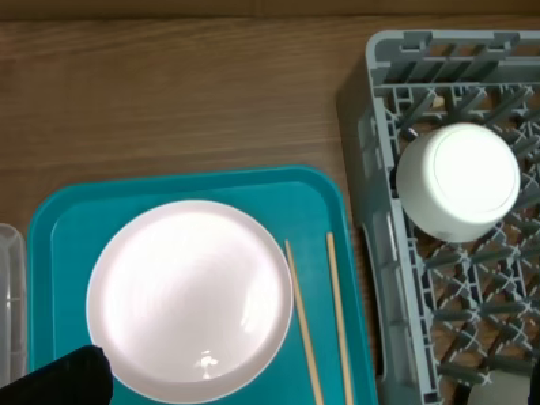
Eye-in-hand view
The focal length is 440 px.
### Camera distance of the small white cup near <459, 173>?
40.0 centimeters.

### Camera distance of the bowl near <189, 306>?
42.5 centimeters.

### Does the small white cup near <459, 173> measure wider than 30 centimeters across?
No.

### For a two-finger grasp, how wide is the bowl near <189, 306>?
18.7 centimeters.

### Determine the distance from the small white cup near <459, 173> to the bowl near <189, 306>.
28.2 centimeters.

